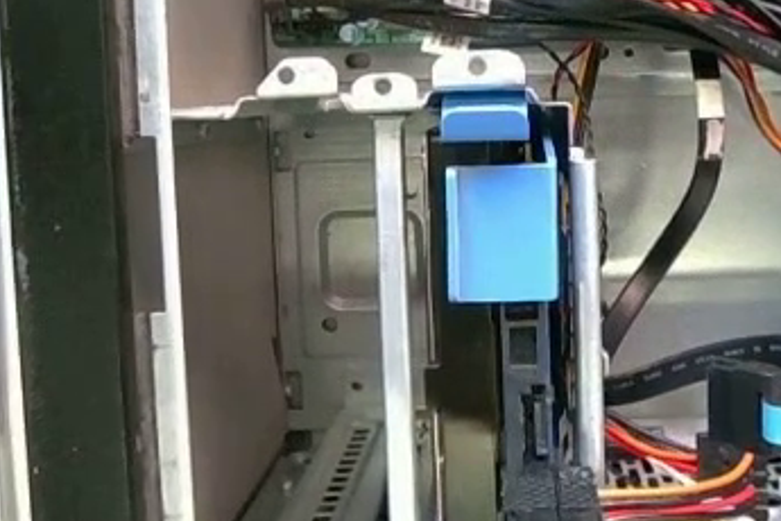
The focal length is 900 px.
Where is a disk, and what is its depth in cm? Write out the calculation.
Position in the image: (501, 232)
Opposite edges: (502, 166), (502, 302)
Span in pixels = 302 − 166 = 136 px
Actual span ≈ 2.6 cm
Depth = focal length × actual span ÷ span in pixels = 900 × 2.6 ÷ 136 = 17.2 cm
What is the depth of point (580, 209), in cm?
18.1
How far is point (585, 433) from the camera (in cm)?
18.4
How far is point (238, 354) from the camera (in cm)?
27.1
